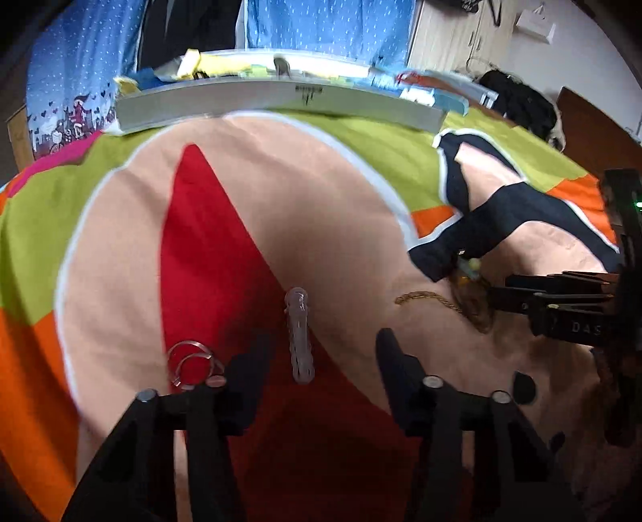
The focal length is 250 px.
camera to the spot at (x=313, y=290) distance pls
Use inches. 6.4
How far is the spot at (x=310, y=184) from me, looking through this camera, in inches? 6.8
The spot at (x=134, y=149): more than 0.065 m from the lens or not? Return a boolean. True
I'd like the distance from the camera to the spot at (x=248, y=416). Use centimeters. 6.8
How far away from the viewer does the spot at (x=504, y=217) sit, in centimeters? 22.2
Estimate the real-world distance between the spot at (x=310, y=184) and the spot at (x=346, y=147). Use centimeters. 4.6
